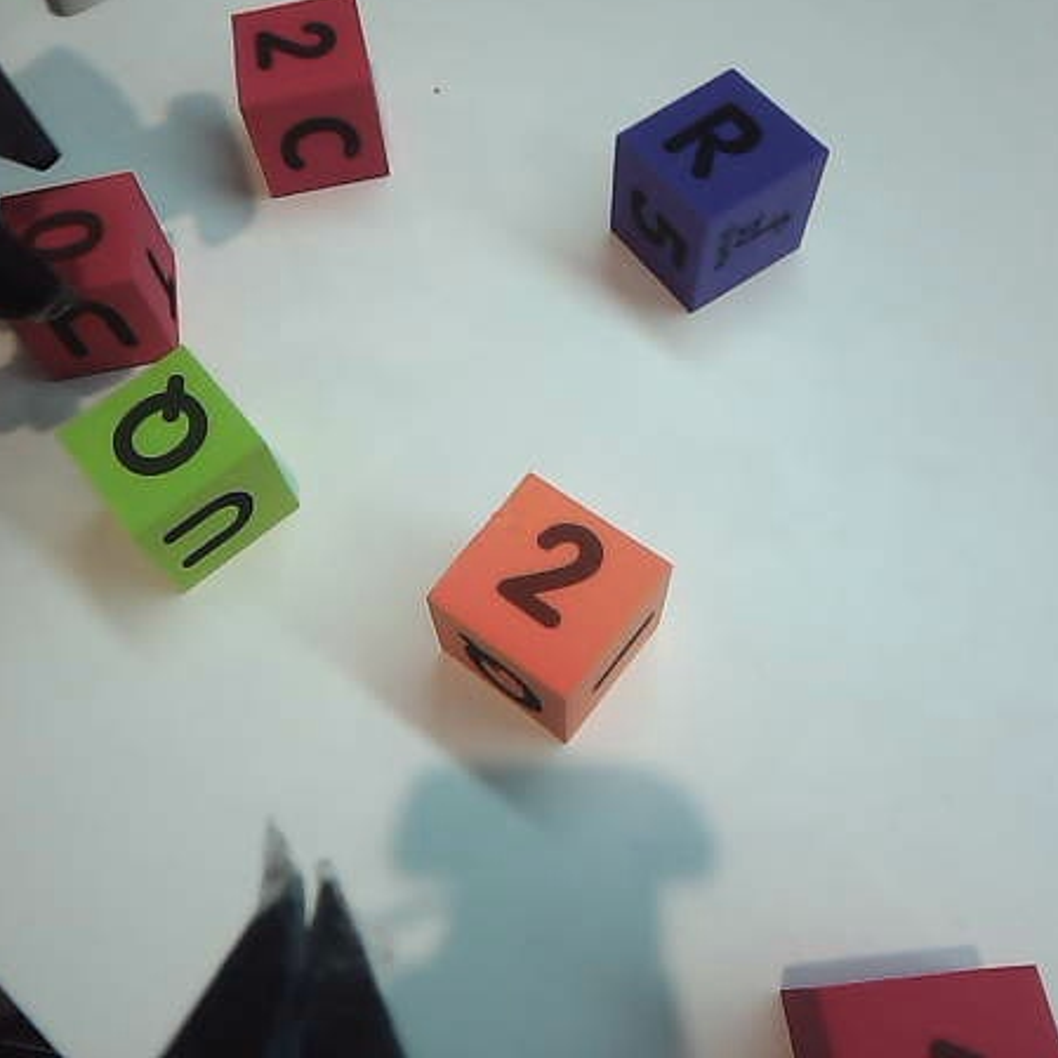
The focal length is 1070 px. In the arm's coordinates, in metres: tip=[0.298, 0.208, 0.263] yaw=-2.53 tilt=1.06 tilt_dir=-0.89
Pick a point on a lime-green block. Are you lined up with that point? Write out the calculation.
Lime-green block: at (166, 446)
Where the gripper would land if lowered straight down: (480, 1028)
Error right in the picture ≈ -0.094 m
Error up in the picture ≈ 0.162 m
Picture right, in the arm's axes = (cos(yaw), sin(yaw)) = (cos(-2.53), sin(-2.53)) = (-0.819, -0.574)
Picture up, in the arm's axes = (-sin(yaw), cos(yaw)) = (0.574, -0.819)
Move = error right · picture right + error up · picture up = -0.094 · (-0.819, -0.574) + 0.162 · (0.574, -0.819) = (0.170, -0.079) m
New position = tip + move = (0.298, 0.208) + (0.170, -0.079) = (0.468, 0.129) m
Length of the move = √(0.170² + (-0.079)²) = 0.187 m
Lined up (within 0.02 m)? 0.187 ≥ 0.02, so no
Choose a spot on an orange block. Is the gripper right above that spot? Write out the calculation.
Orange block: at (547, 604)
Where the gripper would land if lowered straight down: (480, 1028)
Error right in the picture ≈ 0.025 m
Error up in the picture ≈ 0.105 m
Picture right, in the arm's axes = (cos(yaw), sin(yaw)) = (cos(-2.53), sin(-2.53)) = (-0.819, -0.574)
Picture up, in the arm's axes = (-sin(yaw), cos(yaw)) = (0.574, -0.819)
Move = error right · picture right + error up · picture up = 0.025 · (-0.819, -0.574) + 0.105 · (0.574, -0.819) = (0.040, -0.100) m
New position = tip + move = (0.298, 0.208) + (0.040, -0.100) = (0.338, 0.108) m
Length of the move = √(0.040² + (-0.100)²) = 0.108 m
Lined up (within 0.02 m)? 0.108 ≥ 0.02, so no
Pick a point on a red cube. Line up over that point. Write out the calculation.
Red cube: at (307, 97)
Where the gripper would land if lowered straight down: (480, 1028)
Error right in the picture ≈ -0.057 m
Error up in the picture ≈ 0.310 m
Picture right, in the arm's axes = (cos(yaw), sin(yaw)) = (cos(-2.53), sin(-2.53)) = (-0.819, -0.574)
Picture up, in the arm's axes = (-sin(yaw), cos(yaw)) = (0.574, -0.819)
Move = error right · picture right + error up · picture up = -0.057 · (-0.819, -0.574) + 0.310 · (0.574, -0.819) = (0.225, -0.221) m
New position = tip + move = (0.298, 0.208) + (0.225, -0.221) = (0.523, -0.013) m
Length of the move = √(0.225² + (-0.221)²) = 0.315 m
Lined up to begin with (within 0.02 m)? 0.315 ≥ 0.02, so no
